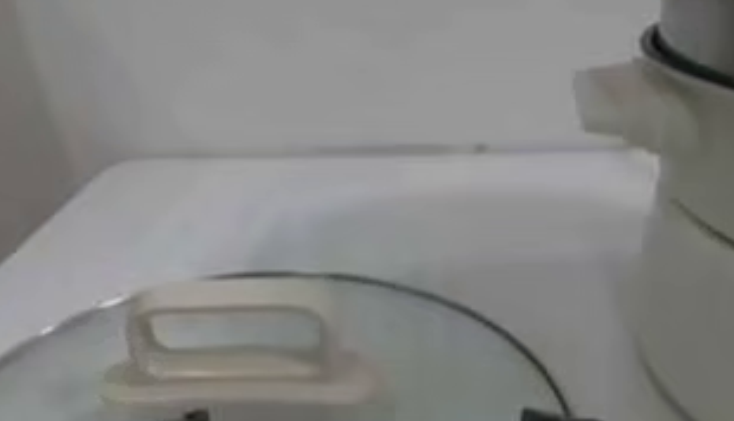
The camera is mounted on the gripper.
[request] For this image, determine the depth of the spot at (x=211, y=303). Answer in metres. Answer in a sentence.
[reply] The spot at (x=211, y=303) sits about 0.302 m away.
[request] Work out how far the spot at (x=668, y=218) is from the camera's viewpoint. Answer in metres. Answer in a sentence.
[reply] I'd estimate 0.328 m.
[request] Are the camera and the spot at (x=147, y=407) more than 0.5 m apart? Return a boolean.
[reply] False
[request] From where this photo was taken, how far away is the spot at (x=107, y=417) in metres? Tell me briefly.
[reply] 0.343 m or so.
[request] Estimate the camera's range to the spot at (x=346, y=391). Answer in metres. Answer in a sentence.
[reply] Its depth is about 0.310 m.
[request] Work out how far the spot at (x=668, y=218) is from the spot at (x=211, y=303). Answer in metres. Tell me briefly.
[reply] Just about 0.190 m.
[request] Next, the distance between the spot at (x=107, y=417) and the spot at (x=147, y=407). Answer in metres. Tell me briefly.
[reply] roughly 0.024 m
